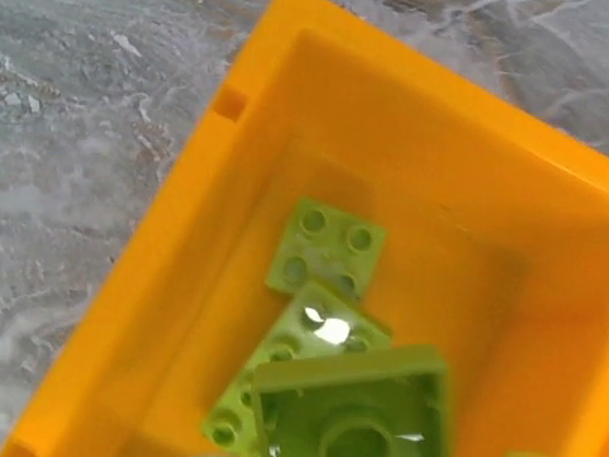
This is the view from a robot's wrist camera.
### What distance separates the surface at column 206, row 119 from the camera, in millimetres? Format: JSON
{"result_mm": 139}

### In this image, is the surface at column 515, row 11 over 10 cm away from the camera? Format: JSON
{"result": true}

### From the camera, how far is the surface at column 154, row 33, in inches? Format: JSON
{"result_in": 8.9}

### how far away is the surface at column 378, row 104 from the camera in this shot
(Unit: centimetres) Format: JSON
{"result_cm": 16.0}

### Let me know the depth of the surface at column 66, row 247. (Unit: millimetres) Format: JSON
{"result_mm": 210}

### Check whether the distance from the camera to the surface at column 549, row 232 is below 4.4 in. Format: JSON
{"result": false}

